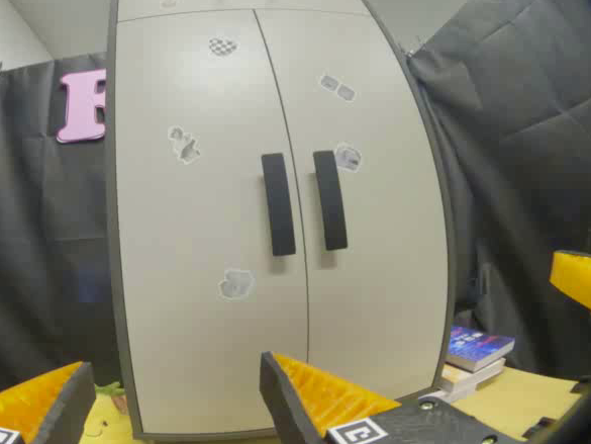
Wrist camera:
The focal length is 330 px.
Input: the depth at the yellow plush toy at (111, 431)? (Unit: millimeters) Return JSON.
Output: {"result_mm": 408}
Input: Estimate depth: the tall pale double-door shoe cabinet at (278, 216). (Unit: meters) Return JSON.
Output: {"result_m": 0.41}
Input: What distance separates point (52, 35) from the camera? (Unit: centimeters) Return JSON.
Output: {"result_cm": 180}
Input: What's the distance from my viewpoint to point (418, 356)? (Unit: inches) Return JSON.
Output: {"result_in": 19}
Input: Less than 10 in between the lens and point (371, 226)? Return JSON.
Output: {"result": false}
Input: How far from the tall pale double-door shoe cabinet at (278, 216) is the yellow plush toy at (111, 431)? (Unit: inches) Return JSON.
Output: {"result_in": 21}
